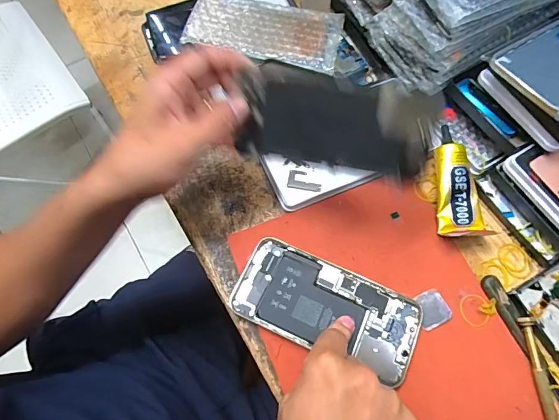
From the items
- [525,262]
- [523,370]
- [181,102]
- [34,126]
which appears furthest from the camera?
[34,126]

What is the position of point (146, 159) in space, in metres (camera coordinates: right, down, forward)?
(-0.097, -0.037, 0.277)

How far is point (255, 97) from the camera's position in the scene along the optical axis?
0.988 feet

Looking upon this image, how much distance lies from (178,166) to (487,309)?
0.294 meters

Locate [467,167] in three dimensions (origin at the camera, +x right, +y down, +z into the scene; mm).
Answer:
(187, -42, 374)

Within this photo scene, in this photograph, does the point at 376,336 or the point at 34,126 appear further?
the point at 34,126

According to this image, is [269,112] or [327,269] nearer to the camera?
[269,112]

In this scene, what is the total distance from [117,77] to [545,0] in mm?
445

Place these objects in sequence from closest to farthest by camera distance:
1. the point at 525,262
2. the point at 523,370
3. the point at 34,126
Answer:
the point at 523,370 → the point at 525,262 → the point at 34,126

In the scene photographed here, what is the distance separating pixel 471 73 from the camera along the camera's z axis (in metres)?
0.389

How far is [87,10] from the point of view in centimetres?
46.5

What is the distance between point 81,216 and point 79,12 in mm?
316

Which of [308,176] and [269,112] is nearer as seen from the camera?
[269,112]

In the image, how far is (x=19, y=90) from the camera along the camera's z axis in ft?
2.486

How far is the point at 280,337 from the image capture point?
1.087 feet

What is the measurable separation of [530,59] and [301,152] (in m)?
0.222

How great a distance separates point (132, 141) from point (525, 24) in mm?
399

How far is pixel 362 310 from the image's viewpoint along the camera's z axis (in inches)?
13.23

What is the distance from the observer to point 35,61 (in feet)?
2.574

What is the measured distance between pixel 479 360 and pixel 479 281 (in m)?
0.069

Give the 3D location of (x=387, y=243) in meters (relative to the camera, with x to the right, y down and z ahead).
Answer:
(0.104, 0.033, 0.365)

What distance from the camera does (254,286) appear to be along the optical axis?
1.128 ft

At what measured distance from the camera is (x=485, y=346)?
0.328 meters
